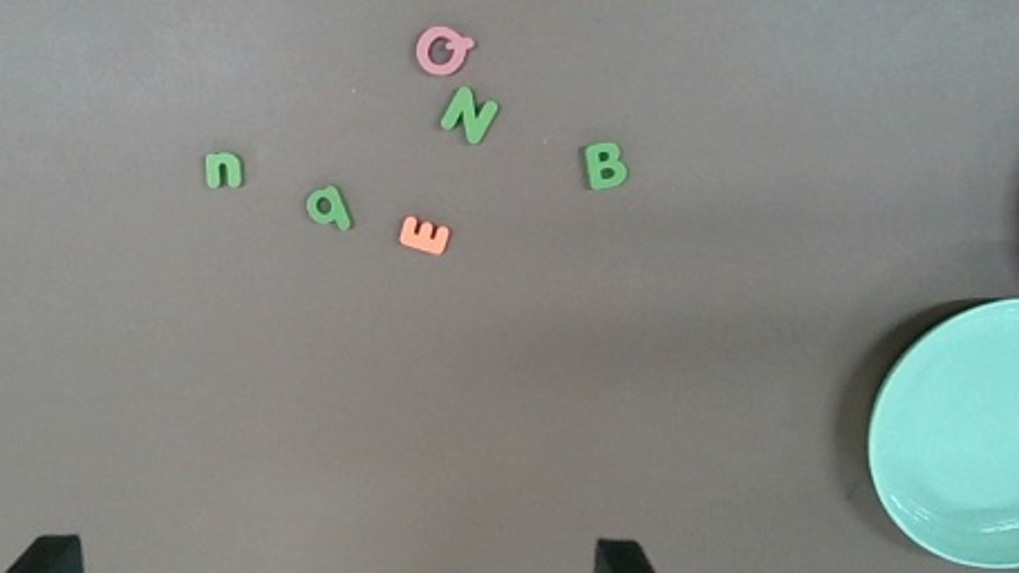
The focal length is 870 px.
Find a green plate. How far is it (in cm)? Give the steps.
Pixel: (984, 435)
Opposite edges: (985, 305), (985, 567)
Size in pixels = 567 − 305 = 262 px
True size ≈ 19.3 cm
Depth = focal length × true size / size in pixels = 870 × 19.3 / 262 = 64.1 cm
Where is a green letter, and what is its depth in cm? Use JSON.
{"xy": [462, 106], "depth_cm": 59.3}
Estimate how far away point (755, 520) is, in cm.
64.5
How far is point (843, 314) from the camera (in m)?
0.617
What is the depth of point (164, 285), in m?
0.627
